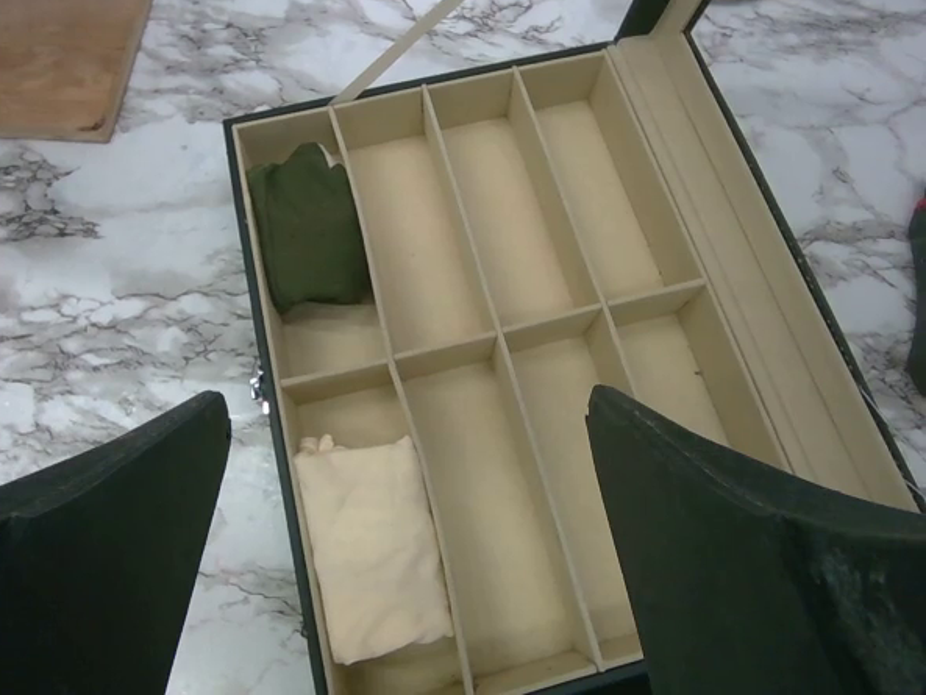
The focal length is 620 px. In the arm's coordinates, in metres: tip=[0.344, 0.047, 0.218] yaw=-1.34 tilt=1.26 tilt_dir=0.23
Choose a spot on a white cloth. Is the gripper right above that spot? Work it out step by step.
White cloth: pixel (372, 531)
Where the gripper would land: (419, 486)
Gap right in the picture ≈ -0.022 m
Gap up in the picture ≈ -0.020 m
Picture right, in the arm's axes = (cos(yaw), sin(yaw)) = (cos(-1.34), sin(-1.34)) = (0.229, -0.973)
Picture up, in the arm's axes = (-sin(yaw), cos(yaw)) = (0.973, 0.229)
Move = gap right · picture right + gap up · picture up = -0.022 · (0.229, -0.973) + (-0.020) · (0.973, 0.229) = (-0.024, 0.017) m
Goal = tip + move = (0.344, 0.047) + (-0.024, 0.017) = (0.320, 0.064) m
Length of the move = √((-0.024)² + 0.017²) = 0.029 m
Lined up (within 0.02 m)? 0.029 ≥ 0.02, so no
